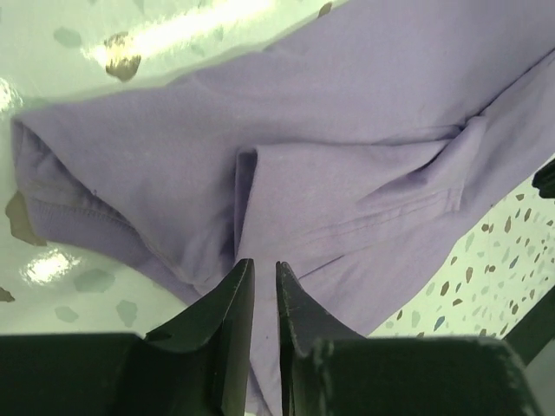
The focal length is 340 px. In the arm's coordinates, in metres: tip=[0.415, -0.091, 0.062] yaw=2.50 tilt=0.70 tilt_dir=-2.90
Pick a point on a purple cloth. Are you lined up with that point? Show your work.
Purple cloth: pixel (340, 152)
Where the gripper would land if lowered straight down: (236, 240)
Offset right in the picture ≈ 0.064 m
Offset up in the picture ≈ 0.041 m
Picture right, in the arm's axes = (cos(yaw), sin(yaw)) = (cos(2.50), sin(2.50)) = (-0.801, 0.598)
Picture up, in the arm's axes = (-sin(yaw), cos(yaw)) = (-0.598, -0.801)
Move = offset right * picture right + offset up * picture up = 0.064 * (-0.801, 0.598) + 0.041 * (-0.598, -0.801) = (-0.076, 0.005) m
Goal = tip + move = (0.415, -0.091) + (-0.076, 0.005) = (0.339, -0.086) m
Length of the move = sqrt((-0.076)^2 + 0.005^2) = 0.076 m
Lined up (within 0.02 m)? 0.076 >= 0.02, so no
